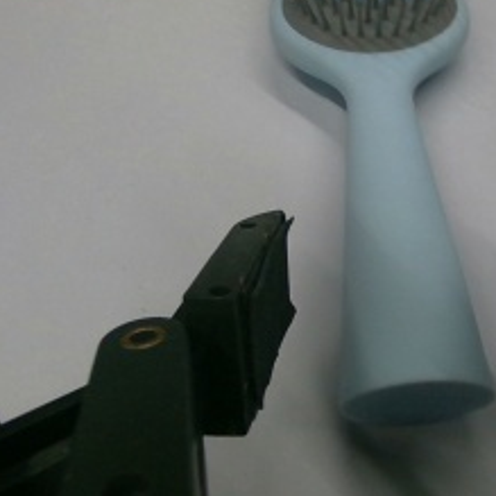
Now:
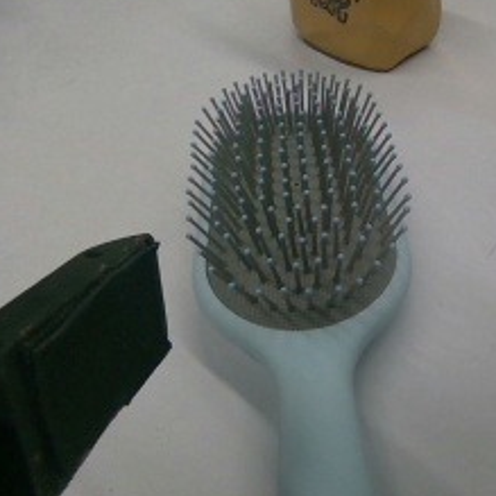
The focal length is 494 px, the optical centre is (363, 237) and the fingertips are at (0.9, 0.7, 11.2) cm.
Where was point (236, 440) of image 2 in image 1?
[306, 150]
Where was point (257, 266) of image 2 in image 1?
[330, 0]
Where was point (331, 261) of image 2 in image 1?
[398, 1]
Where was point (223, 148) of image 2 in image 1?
out of view
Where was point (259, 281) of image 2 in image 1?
[331, 13]
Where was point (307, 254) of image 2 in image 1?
out of view
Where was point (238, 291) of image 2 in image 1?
[313, 21]
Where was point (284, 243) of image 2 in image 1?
out of view
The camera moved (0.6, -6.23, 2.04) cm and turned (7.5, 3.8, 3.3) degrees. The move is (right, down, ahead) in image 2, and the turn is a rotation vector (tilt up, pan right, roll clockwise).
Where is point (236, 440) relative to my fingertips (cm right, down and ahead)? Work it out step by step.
In image 1: (306, 150)
Lens distortion: small
Without the rotation = (306, 150) rotated by (-7.5, -3.8, -3.3) degrees = (270, 219)
Shift in y = 219 - 440 = -221 px
Pixels from centre = 219 - 237 = -18 px
Depth = (focal length × move down - pixels from centre × move ahead) / shift = (494 × (-6.23) - (-18) × 2.04) / (-221) = (-3077.62 - (-36.72)) / (-221) = -3040.9 / (-221) = 13.8 cm
Right of the camera = (x - centre x) × depth / focal length = (236 - 363) × 13.8 / 494 = -3.5 cm
Down from the camera = (y - centre y) × depth / focal length = (440 - 237) × 13.8 / 494 = 5.7 cm
Offset = (right, down, depth) - fingertips = (-3.5, 5.7, 13.8) - (0.9, 0.7, 11.2) = (-4.4, 5.0, 2.6) cm
Would the fingertips close on that exact spot? no
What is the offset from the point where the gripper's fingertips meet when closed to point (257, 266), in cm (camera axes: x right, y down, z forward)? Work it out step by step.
In image 1: (330, 0)
Lens distortion: small
Without the rotation = (330, 0) rotated by (-7.5, -3.8, -3.3) degrees = (288, 77)
Shift in y = 77 - 266 = -189 px
Pixels from centre = 77 - 237 = -160 px
Depth = (focal length × move down - pixels from centre × move ahead) / shift = (494 × (-6.23) - (-160) × 2.04) / (-189) = (-3077.62 - (-326.4)) / (-189) = -2751.22 / (-189) = 14.6 cm
Right of the camera = (x - centre x) × depth / focal length = (257 - 363) × 14.6 / 494 = -3.1 cm
Down from the camera = (y - centre y) × depth / focal length = (266 - 237) × 14.6 / 494 = 0.9 cm
Offset = (right, down, depth) - fingertips = (-3.1, 0.9, 14.6) - (0.9, 0.7, 11.2) = (-4.0, 0.2, 3.4) cm
Would the fingertips close on that exact spot? no
